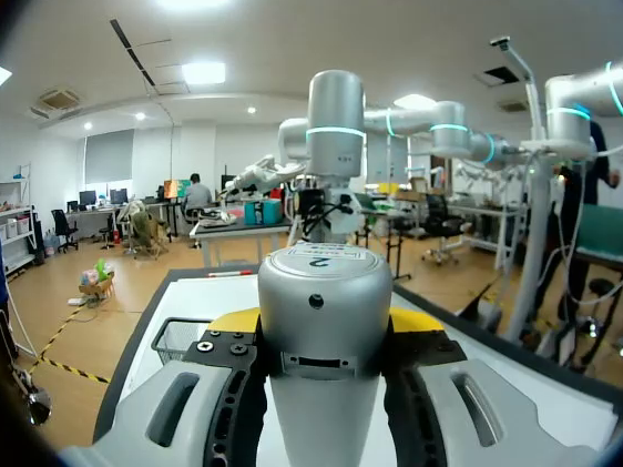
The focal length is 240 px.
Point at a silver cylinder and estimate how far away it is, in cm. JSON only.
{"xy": [335, 134], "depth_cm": 35.9}
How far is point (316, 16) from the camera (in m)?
1.659
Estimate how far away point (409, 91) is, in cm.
345.4
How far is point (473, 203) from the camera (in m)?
3.059
